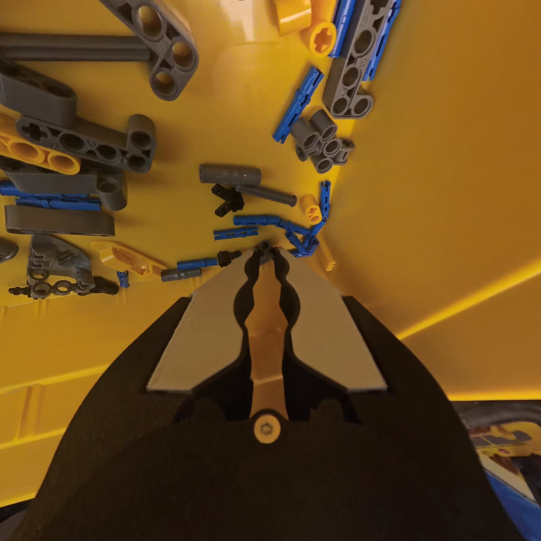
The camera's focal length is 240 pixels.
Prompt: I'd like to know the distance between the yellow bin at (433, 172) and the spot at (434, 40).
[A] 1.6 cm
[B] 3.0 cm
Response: [B]

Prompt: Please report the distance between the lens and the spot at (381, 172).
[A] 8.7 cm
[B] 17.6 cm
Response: [A]

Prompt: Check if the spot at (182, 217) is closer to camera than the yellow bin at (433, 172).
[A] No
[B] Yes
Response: [A]

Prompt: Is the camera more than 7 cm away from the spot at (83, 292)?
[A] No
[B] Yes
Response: [B]

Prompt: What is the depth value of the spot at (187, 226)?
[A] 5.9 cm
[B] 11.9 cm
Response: [B]

